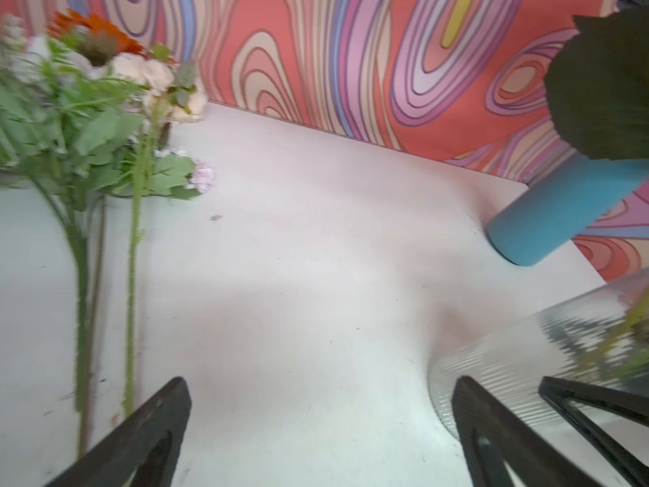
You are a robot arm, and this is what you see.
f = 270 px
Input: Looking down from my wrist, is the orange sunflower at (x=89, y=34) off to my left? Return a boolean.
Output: true
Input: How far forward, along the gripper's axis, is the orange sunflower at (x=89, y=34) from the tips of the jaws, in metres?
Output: The orange sunflower at (x=89, y=34): 0.329 m.
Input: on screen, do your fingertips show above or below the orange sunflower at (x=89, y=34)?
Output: The fingertips appear below the orange sunflower at (x=89, y=34) in the shot.
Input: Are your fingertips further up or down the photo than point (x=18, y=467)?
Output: The fingertips are further up in the photo.
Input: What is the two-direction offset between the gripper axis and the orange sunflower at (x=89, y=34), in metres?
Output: You'd move 0.269 m left and 0.145 m up.
